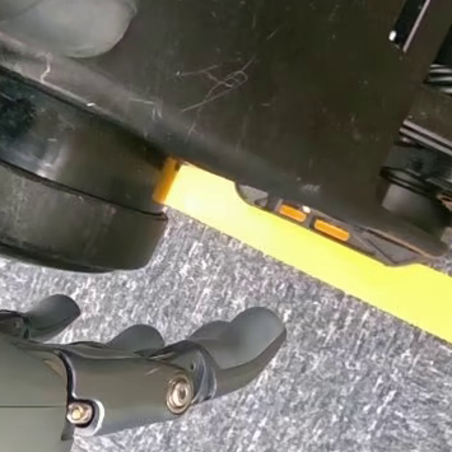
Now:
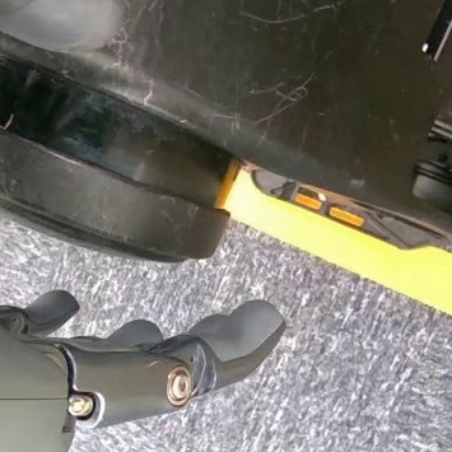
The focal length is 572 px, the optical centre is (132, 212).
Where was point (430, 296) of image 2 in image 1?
[417, 315]
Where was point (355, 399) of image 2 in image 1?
[336, 421]
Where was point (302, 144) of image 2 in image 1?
[242, 138]
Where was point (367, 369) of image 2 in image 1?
[349, 391]
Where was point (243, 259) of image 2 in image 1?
[225, 271]
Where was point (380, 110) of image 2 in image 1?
[337, 103]
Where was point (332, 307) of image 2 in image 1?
[315, 324]
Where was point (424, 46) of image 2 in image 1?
[391, 34]
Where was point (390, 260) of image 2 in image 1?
[376, 277]
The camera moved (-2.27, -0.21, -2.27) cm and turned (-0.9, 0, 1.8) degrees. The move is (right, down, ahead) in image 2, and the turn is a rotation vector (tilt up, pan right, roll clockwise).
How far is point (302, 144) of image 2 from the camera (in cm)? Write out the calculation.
Match in image 1: (242, 138)
Lens distortion: small
Without the rotation = (242, 138) rotated by (0.9, 0, -1.8) degrees = (240, 125)
Shift in x = 240 - 302 = -62 px
Pixels from centre = 240 - 132 = 108 px
Depth = (focal length * move right - pixels from centre * move ahead) / shift = (572 * (-2.27) - 108 * (-2.27)) / (-62) = (-1298.44 - (-245.16)) / (-62) = -1053.28 / (-62) = 17.0 cm
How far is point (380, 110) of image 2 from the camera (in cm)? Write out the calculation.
Match in image 1: (337, 103)
Lens distortion: small
Without the rotation = (337, 103) rotated by (0.9, 0, -1.8) degrees = (334, 87)
Shift in x = 334 - 380 = -46 px
Pixels from centre = 334 - 132 = 202 px
Depth = (focal length * move right - pixels from centre * move ahead) / shift = (572 * (-2.27) - 202 * (-2.27)) / (-46) = (-1298.44 - (-458.54)) / (-46) = -839.9 / (-46) = 18.3 cm
